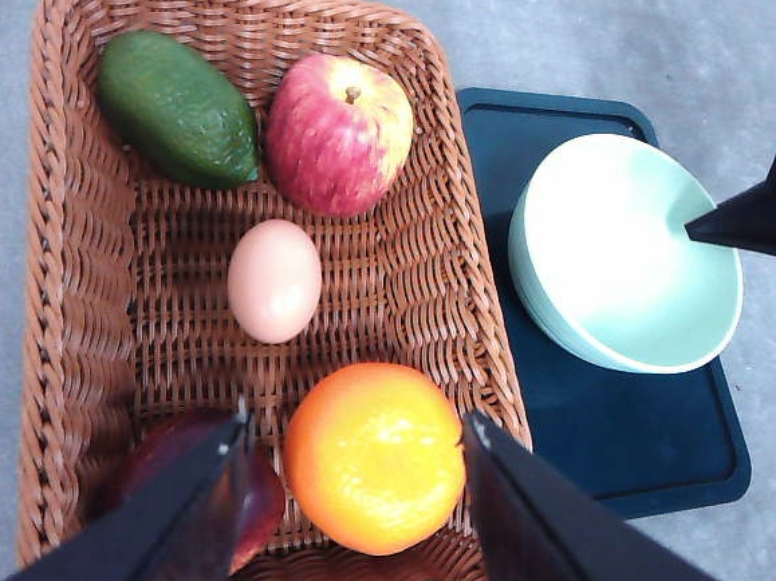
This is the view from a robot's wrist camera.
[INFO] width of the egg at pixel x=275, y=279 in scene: 4 cm
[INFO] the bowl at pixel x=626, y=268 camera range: 39 cm
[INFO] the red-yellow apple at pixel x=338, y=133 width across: 7 cm
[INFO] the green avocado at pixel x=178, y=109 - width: 5 cm
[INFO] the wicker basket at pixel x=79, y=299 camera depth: 24 cm
